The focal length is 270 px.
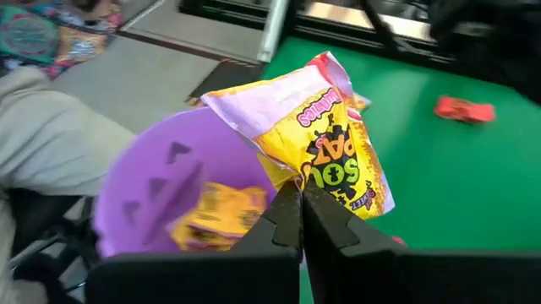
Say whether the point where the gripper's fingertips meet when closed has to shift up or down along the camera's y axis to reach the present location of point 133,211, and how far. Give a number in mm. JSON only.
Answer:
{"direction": "down", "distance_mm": 37}

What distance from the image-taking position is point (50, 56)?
1.69 m

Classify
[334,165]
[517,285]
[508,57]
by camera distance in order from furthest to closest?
[508,57]
[334,165]
[517,285]

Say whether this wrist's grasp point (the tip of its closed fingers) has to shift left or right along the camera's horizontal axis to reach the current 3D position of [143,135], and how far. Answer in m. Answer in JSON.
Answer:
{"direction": "left", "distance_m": 0.123}

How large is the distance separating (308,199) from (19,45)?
208.5 centimetres

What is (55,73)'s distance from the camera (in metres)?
1.74

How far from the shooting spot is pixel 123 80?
1.73 meters

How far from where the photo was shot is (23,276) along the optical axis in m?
0.76

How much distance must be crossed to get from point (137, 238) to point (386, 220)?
28.1 cm

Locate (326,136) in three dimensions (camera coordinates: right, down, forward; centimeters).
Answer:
(2.5, -0.6, 12.0)

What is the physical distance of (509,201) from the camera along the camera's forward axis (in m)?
0.36

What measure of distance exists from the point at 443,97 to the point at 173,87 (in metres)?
1.54

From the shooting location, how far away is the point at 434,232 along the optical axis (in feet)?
1.09

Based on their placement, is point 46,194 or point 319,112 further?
point 46,194

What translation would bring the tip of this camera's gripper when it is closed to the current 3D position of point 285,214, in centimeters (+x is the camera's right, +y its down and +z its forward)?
(-0.6, -0.1, -3.2)

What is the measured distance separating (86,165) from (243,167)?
1.412 ft

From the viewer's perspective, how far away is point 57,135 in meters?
0.54

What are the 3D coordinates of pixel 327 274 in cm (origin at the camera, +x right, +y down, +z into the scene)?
(1.4, 3.1, 6.8)

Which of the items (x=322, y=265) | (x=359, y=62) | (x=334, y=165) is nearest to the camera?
(x=322, y=265)

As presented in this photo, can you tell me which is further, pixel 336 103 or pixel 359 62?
pixel 359 62

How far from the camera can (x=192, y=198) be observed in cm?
33.1

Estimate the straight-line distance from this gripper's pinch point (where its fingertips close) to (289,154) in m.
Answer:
0.02

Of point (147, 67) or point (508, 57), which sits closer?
point (508, 57)

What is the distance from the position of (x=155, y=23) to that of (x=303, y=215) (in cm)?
248.7

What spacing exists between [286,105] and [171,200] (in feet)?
0.79

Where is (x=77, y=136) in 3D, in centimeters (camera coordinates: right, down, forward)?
(-38.9, -2.9, 55.2)

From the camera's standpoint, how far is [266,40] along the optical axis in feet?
1.77
